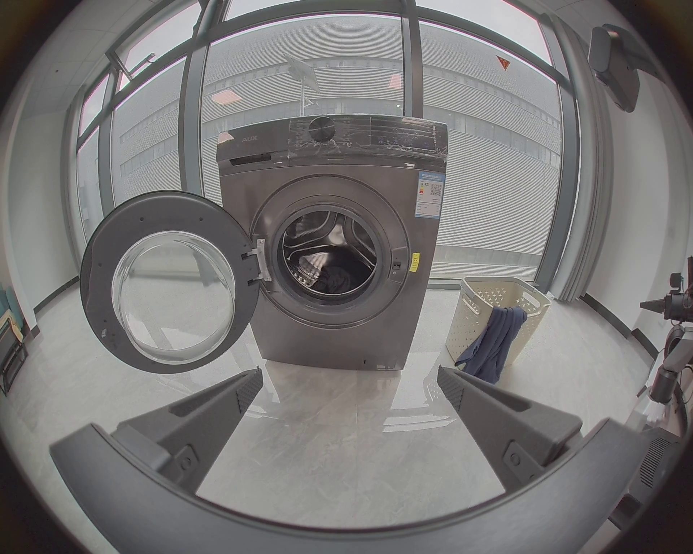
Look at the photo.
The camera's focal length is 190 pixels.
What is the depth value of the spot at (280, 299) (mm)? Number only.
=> 582
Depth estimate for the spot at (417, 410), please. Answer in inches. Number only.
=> 21.6
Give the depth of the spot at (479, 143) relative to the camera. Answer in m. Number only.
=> 0.951
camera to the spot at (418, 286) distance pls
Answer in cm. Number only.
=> 52.2
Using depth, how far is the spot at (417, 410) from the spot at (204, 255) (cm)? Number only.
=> 79.3
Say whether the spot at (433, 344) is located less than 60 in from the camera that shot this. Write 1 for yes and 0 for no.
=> 1
